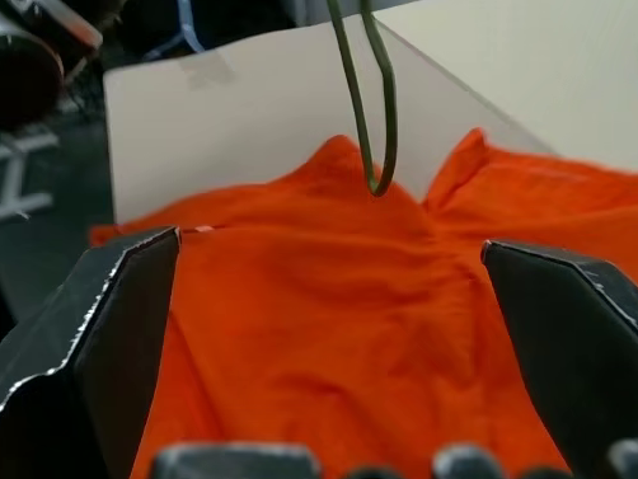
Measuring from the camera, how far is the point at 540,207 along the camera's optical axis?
14.17 inches

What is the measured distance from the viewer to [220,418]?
0.843 feet

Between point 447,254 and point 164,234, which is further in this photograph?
point 447,254

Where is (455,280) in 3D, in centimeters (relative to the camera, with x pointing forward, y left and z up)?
(30.7, -8.2, -2.4)

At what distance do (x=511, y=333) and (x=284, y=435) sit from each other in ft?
0.58

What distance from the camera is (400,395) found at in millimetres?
257

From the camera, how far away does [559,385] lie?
3.12 inches

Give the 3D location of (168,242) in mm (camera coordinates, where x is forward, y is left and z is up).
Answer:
(94, 28, 0)

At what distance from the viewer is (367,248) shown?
33.5 cm

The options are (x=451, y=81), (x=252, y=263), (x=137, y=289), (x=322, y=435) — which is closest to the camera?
(x=137, y=289)

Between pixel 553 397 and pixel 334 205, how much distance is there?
0.983ft

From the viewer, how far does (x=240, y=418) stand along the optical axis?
10.06 inches

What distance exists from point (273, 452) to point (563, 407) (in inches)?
1.89

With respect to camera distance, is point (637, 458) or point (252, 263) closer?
point (637, 458)

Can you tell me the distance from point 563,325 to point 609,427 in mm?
15

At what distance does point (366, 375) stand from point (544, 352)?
19.3 cm

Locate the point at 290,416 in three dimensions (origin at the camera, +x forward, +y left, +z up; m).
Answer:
(0.256, 0.014, -0.088)

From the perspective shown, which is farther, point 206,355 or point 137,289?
point 206,355

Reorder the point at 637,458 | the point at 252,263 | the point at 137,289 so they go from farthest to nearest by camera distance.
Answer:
1. the point at 252,263
2. the point at 137,289
3. the point at 637,458

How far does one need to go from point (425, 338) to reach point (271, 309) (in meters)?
0.09

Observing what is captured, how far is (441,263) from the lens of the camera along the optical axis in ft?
1.05

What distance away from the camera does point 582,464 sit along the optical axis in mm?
74

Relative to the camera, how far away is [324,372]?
0.897 ft
